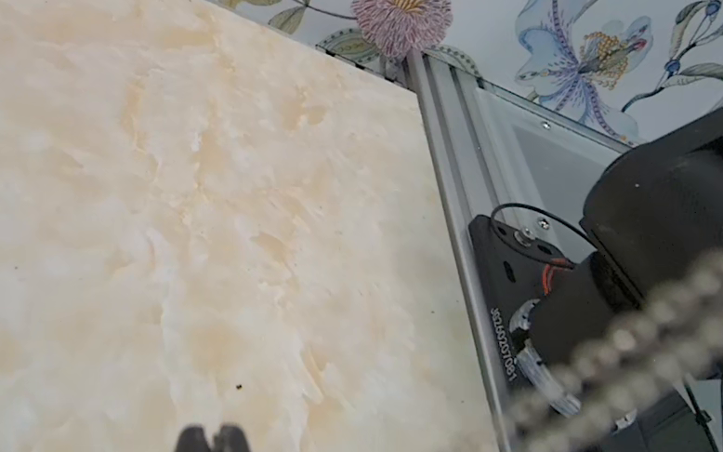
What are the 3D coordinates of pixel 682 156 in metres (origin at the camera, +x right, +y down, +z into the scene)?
(0.136, -0.033, 0.316)

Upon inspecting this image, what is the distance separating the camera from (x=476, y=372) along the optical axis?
1.219ft

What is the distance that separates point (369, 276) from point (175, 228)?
0.381 feet

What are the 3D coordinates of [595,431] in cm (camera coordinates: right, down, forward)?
(10.4, 8.7, 35.4)

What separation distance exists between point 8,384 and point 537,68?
551 mm

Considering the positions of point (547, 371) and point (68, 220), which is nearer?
point (68, 220)

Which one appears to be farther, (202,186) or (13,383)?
(202,186)

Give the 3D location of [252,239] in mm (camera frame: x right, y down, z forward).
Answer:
(-61, 6, 341)

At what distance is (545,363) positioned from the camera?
0.37m

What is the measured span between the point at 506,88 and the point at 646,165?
0.35 meters

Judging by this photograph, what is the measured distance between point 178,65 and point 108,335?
20.4 centimetres

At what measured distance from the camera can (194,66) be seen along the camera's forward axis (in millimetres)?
411

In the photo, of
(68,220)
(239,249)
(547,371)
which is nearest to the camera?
(68,220)

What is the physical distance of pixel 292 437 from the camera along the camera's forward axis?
28.3 cm

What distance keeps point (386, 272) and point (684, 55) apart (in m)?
0.42

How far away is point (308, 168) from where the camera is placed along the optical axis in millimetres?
407

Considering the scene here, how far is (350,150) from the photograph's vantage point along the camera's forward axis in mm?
444

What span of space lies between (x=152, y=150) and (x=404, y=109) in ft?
0.80

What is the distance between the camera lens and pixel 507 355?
1.268 ft

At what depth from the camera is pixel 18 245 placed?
258 millimetres

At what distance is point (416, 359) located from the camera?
354mm

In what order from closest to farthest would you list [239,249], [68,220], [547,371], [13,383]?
1. [13,383]
2. [68,220]
3. [239,249]
4. [547,371]
